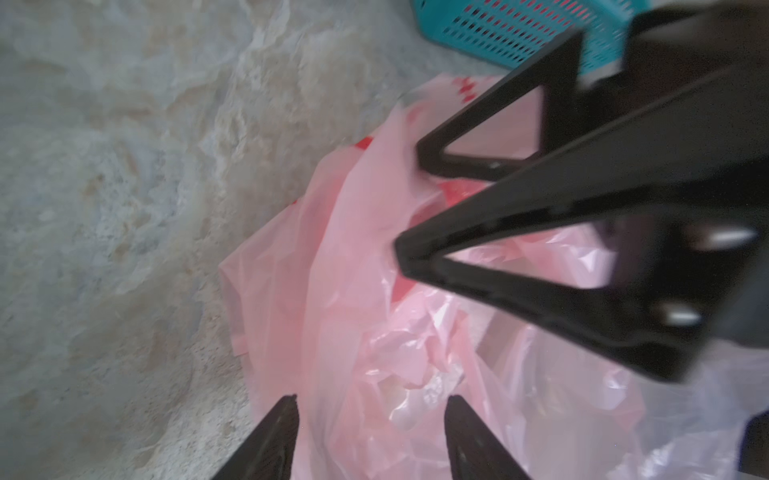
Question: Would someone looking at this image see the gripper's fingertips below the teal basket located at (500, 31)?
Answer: Yes

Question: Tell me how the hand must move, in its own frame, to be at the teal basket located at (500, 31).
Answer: 12.8 cm right / 15.0 cm up / 27.4 cm forward

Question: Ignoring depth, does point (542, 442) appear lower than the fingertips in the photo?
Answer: Yes

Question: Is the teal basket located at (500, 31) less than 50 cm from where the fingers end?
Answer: Yes

